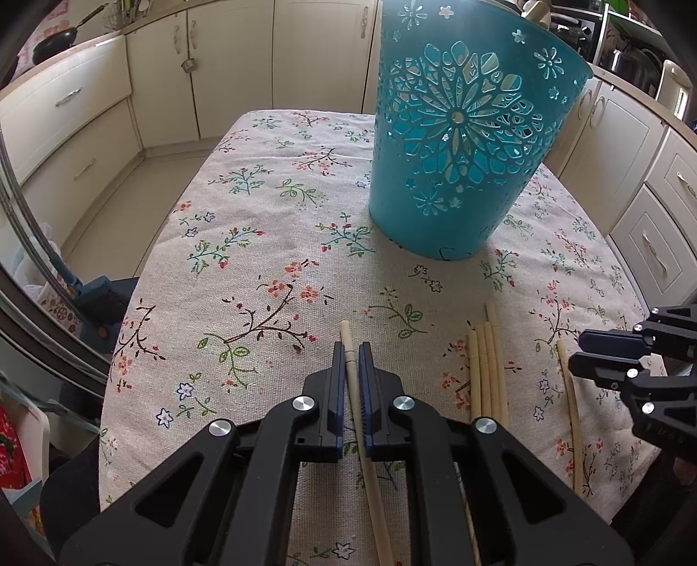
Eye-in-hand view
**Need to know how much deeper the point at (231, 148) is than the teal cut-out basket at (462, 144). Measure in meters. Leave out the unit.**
0.132

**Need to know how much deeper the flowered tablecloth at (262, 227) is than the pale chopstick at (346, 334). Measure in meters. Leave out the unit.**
0.040

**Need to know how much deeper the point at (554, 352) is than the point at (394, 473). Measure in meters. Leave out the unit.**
0.043

